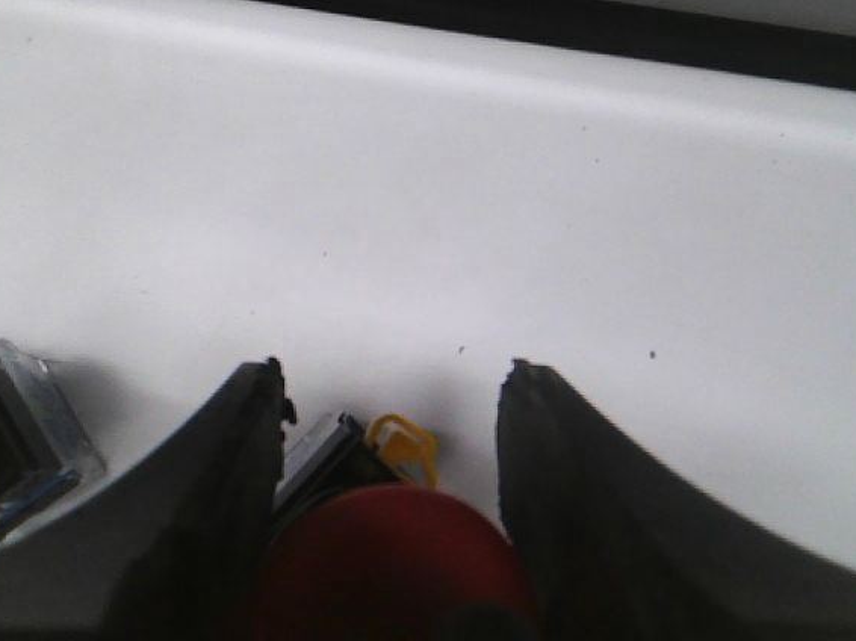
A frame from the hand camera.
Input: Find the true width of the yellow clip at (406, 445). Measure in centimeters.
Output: 1.1 centimeters
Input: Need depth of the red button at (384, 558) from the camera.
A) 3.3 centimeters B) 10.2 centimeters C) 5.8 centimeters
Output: B
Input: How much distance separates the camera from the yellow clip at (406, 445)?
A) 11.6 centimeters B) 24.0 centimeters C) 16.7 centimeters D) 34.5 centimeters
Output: C
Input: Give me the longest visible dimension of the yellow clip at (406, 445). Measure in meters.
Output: 0.018 meters
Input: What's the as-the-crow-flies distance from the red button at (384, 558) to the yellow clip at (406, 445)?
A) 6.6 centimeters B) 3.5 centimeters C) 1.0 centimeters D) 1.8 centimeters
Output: A
